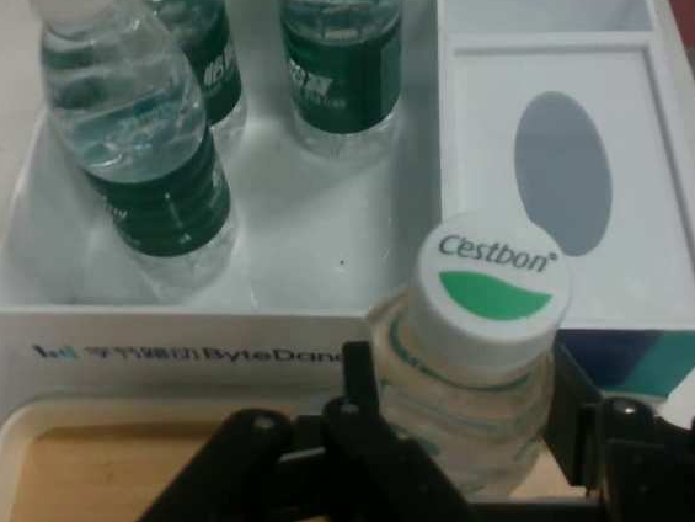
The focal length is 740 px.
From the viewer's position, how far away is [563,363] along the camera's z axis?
17.1cm

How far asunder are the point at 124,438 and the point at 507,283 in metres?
0.258

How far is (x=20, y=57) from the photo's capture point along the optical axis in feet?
1.599

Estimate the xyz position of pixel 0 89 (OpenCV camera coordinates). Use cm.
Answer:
(-22.2, -11.0, 47.4)

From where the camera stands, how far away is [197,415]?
1.156 ft

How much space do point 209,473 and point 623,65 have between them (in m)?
0.316

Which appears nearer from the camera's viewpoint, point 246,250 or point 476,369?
point 476,369

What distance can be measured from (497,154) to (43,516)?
0.856ft

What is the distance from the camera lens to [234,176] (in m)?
0.427

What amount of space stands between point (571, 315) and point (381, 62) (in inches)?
6.12

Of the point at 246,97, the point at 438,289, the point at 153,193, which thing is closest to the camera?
the point at 438,289

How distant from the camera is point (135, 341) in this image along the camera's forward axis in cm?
32.4

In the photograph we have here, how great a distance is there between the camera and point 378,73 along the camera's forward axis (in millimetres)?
372

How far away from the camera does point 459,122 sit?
347 mm

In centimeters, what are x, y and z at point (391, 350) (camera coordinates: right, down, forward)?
(1.0, 2.0, 16.3)

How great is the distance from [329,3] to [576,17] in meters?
0.149

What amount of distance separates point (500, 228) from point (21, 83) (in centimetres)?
41.4

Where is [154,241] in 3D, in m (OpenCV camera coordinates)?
(-0.092, -0.009, 0.352)

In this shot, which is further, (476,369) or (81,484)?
(81,484)

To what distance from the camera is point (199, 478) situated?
11.3 cm

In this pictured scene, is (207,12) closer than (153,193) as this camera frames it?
No

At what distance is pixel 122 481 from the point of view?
34.2 centimetres

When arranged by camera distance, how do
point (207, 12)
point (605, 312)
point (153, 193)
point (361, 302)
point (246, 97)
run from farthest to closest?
point (246, 97) > point (361, 302) > point (207, 12) > point (153, 193) > point (605, 312)
